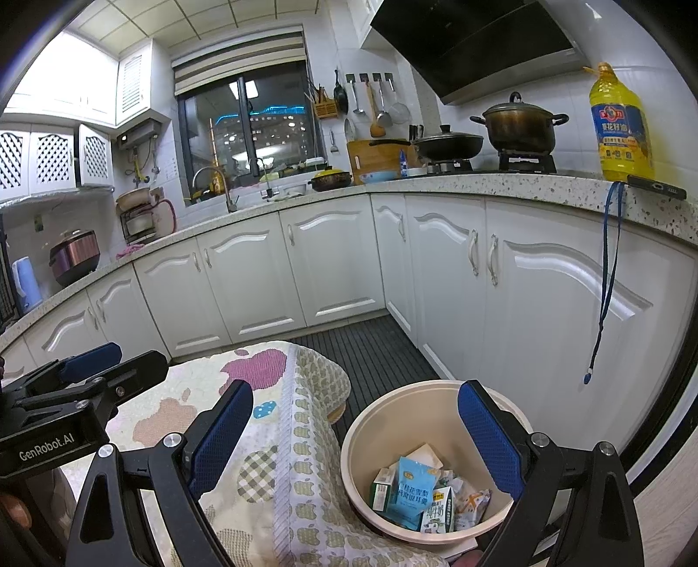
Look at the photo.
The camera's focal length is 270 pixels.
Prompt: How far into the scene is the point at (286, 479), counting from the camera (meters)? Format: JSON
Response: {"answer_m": 0.230}

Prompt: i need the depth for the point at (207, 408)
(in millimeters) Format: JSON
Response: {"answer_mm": 346}

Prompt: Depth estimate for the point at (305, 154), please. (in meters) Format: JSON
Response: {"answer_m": 1.733}

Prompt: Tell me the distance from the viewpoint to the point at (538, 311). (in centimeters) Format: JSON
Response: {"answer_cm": 40.1}

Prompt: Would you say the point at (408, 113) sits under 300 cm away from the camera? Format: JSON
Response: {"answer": true}

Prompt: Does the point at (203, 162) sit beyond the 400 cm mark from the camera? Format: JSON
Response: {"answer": false}

